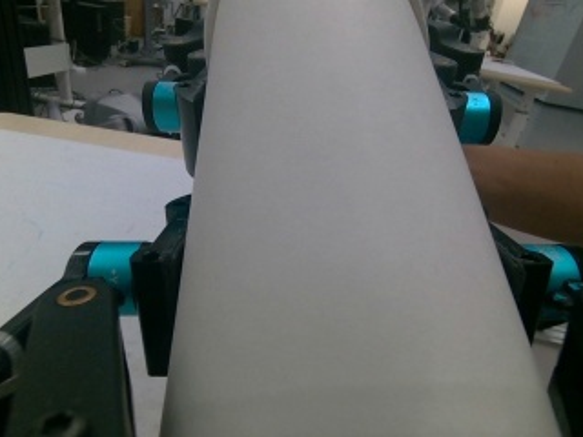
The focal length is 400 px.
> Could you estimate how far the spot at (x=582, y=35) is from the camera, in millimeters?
3753 millimeters.
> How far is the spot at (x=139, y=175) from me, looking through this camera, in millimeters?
465 millimeters.
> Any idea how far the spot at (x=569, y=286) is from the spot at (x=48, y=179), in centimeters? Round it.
47 centimeters.
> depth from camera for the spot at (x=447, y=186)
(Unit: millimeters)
64 millimeters.
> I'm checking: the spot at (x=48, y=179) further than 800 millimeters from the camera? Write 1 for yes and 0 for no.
0
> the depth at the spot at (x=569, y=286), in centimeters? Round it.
8 centimeters.
